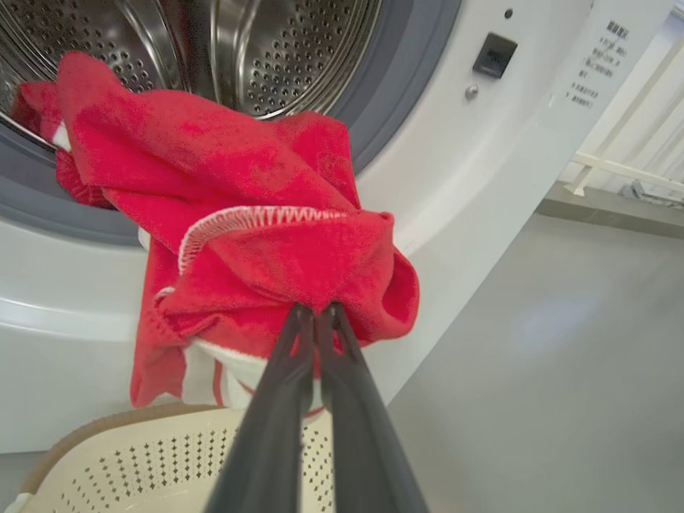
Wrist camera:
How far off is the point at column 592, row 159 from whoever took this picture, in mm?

1324 millimetres

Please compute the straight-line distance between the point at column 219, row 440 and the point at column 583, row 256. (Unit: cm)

121.8 centimetres

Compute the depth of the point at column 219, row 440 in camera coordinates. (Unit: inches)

14.2 inches

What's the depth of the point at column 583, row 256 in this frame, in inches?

45.3 inches

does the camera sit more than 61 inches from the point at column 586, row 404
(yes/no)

No

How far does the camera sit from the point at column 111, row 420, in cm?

30.1 centimetres

